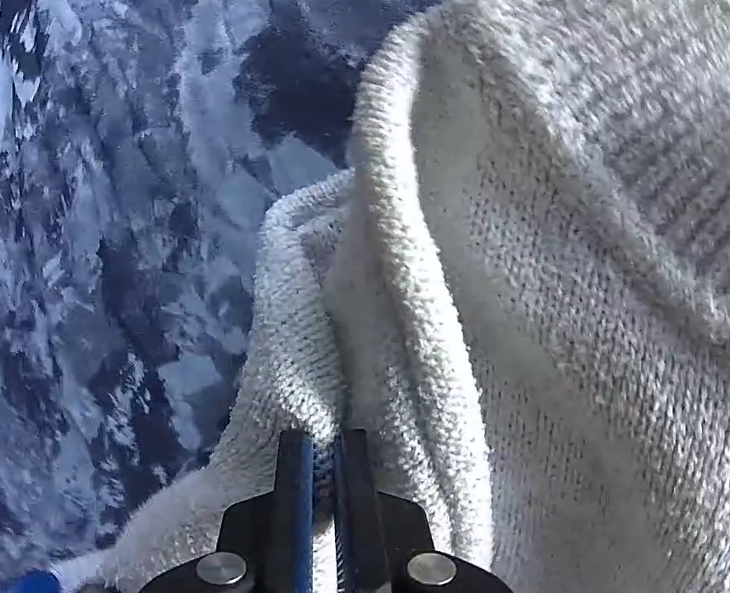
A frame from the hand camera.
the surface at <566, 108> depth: 8.7 cm
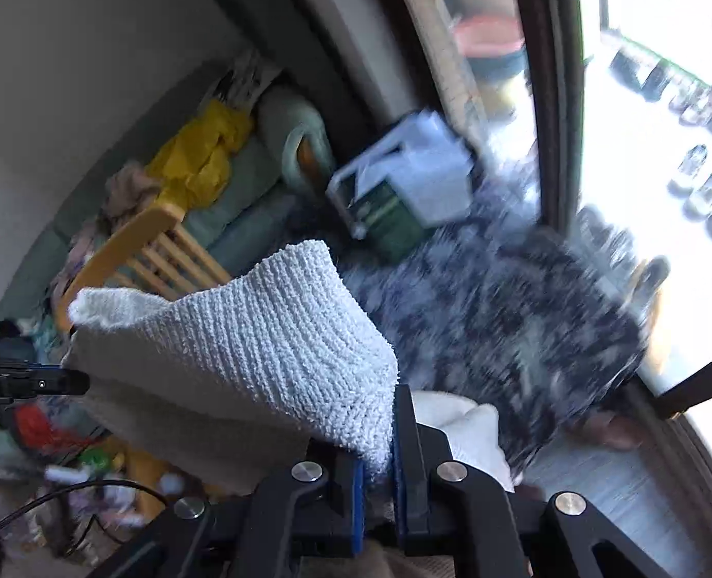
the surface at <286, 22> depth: 97.4 cm
